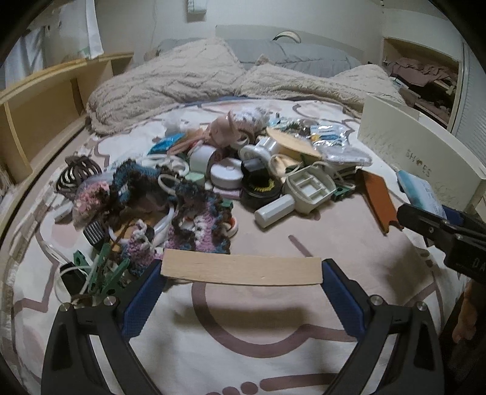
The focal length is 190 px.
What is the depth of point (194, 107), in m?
0.459
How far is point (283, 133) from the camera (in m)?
0.255
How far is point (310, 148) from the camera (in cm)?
23.6
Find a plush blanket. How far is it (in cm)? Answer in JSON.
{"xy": [203, 70], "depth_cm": 55.1}
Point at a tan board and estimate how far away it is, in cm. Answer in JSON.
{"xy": [183, 265], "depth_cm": 10.1}
